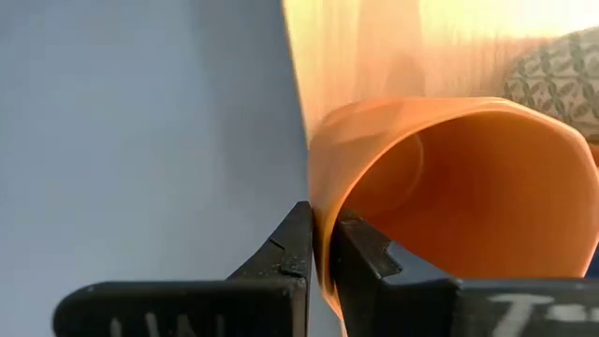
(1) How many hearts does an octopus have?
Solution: Three hearts
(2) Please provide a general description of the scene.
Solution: A black gripper is holding an orange cup-like object by its rim, near the edge of a light, wood-coloured surface. A pale object with a leaf-like pattern is partly visible at the right. The left side of the view is a plain, blurred grey-blue area.
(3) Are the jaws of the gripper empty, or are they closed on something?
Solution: Closed on something
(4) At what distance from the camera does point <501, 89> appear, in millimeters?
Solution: It's 182 mm away.
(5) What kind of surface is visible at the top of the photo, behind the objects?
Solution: A light, wood-coloured surface is visible there.
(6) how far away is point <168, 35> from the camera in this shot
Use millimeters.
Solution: It's 191 mm away.
